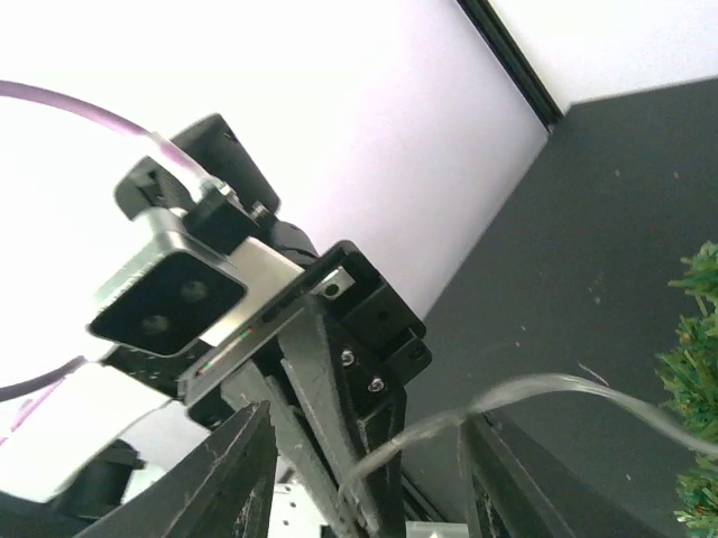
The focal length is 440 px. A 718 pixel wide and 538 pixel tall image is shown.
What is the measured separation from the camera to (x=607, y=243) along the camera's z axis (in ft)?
1.935

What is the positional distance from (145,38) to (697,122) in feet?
2.499

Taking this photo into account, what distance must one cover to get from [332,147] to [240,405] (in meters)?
0.610

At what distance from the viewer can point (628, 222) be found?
1.921ft

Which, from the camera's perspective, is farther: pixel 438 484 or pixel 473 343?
pixel 473 343

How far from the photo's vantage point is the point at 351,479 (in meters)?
0.129

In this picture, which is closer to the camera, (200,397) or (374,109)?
(200,397)

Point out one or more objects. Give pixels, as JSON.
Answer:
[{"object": "wire", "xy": [536, 386]}]

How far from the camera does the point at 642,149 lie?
0.645 metres

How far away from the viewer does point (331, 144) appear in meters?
0.719

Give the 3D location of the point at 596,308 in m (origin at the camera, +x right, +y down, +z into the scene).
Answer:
(0.302, 0.048, 0.545)

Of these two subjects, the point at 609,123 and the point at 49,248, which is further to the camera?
the point at 609,123

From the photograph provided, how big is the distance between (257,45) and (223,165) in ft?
1.697

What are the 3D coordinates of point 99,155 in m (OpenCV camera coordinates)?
(-0.347, -0.157, 0.591)

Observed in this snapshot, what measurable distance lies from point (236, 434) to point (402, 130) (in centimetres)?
75.1

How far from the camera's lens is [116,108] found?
0.585 meters

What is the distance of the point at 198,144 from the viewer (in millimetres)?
206

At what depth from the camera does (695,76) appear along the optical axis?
649 mm
